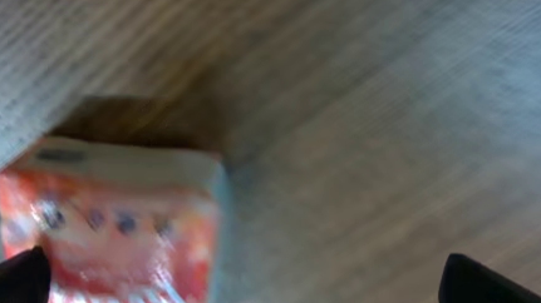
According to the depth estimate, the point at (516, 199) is 153 mm from the camera.
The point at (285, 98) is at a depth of 122 mm.
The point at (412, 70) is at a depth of 125 mm.
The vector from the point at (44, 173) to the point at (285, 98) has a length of 69 mm.
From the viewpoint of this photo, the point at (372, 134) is 132 mm away.
